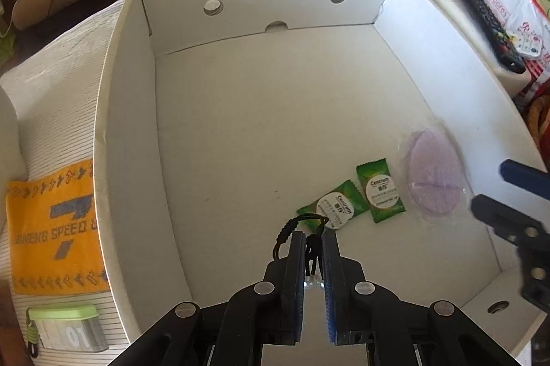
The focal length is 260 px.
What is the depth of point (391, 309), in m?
0.065
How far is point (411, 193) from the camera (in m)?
0.234
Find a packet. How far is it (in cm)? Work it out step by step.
Location: (375, 177)
Opposite edges: (369, 162), (390, 216)
Apparent size = sqrt((390 - 369)^2 + (216 - 162)^2) = 58 px
True size ≈ 5.3 cm
Depth = focal length * true size / apparent size = 260 * 5.3 / 58 = 23.8 cm
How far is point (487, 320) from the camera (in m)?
0.152
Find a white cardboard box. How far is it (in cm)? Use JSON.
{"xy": [230, 119], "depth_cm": 22.6}
